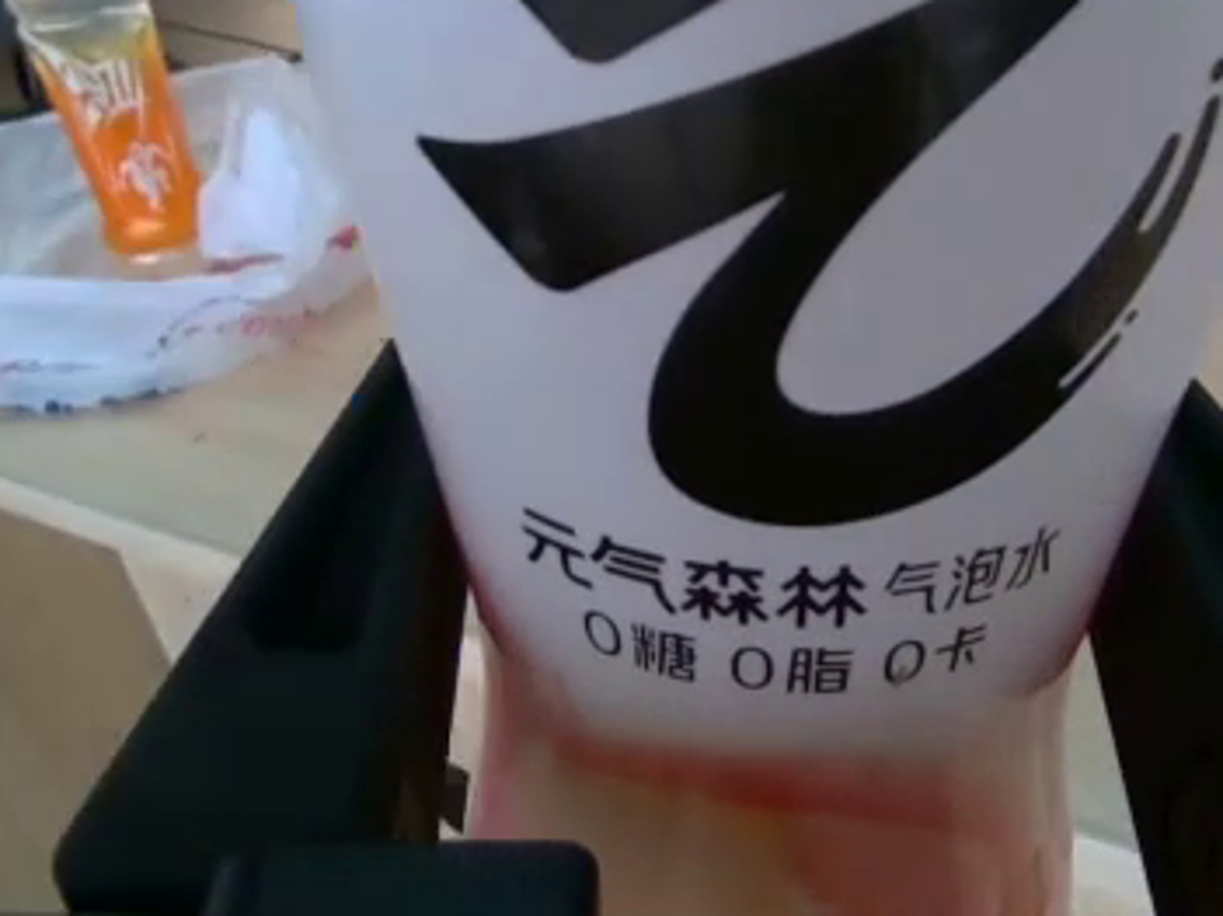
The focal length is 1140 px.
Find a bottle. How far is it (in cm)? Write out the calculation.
Position in the image: (78, 5)
Edges: (44, 76), (153, 29)
Span in the image = √((153 − 44)² + (76 − 29)²) = 119 px
Actual span ≈ 6.2 cm
Depth = focal length × actual span / span in the image = 1140 × 6.2 / 119 = 59.4 cm
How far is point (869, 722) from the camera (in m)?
0.086
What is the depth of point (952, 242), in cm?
6.4
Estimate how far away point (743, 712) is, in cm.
8.6
